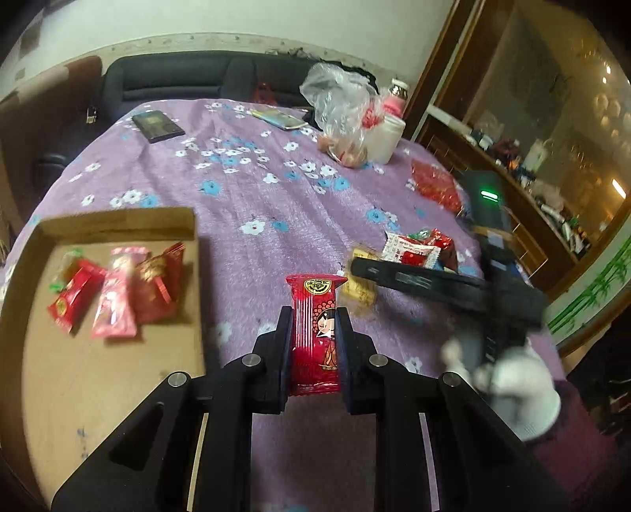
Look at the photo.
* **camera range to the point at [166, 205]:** 242 mm
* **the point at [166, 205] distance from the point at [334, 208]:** 216 mm
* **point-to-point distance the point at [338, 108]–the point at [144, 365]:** 502 mm
